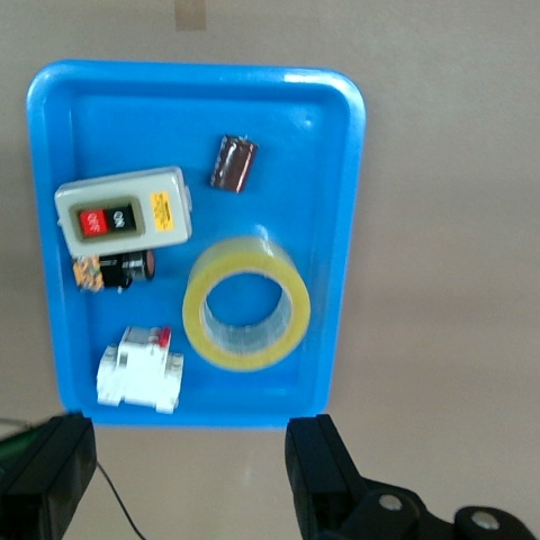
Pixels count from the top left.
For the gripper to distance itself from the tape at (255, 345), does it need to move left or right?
left

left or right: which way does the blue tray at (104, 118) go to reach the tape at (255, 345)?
right

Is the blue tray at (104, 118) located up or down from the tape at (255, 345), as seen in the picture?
up

